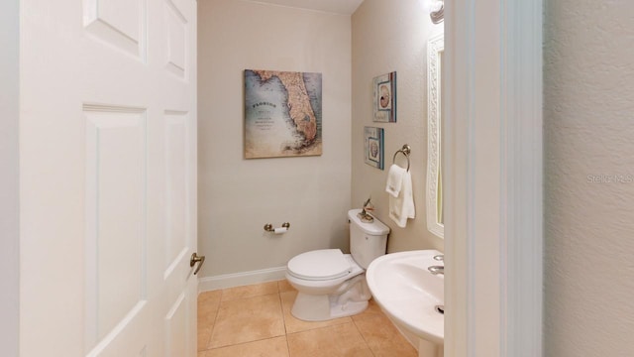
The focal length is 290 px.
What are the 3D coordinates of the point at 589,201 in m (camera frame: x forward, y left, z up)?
(0.36, -0.34, -0.03)

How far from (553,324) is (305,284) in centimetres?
164

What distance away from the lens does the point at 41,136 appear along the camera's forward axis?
0.42 m

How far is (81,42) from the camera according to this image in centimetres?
51

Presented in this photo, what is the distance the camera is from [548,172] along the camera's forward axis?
1.33 feet

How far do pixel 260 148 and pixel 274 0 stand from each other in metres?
1.23

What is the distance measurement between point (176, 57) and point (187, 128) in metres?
0.26

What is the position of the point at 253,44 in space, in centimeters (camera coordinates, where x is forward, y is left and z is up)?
(244, 54, 114)

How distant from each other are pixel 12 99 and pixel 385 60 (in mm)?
1990

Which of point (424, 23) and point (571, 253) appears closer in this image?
point (571, 253)

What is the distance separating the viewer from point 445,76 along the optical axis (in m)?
0.50

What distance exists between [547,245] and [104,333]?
83 centimetres

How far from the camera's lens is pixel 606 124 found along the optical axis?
1.13ft

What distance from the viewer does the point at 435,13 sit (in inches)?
56.2

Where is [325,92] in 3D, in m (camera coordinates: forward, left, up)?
(2.63, -0.08, 0.79)

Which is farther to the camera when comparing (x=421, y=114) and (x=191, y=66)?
(x=421, y=114)

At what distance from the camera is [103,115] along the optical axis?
0.59 metres

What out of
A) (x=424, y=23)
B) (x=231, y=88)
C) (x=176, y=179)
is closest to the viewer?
(x=176, y=179)

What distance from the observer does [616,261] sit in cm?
34

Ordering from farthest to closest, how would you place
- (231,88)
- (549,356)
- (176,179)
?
(231,88) > (176,179) > (549,356)

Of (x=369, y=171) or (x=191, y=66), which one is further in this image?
(x=369, y=171)

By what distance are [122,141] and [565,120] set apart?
32.7 inches

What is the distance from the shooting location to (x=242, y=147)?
249cm
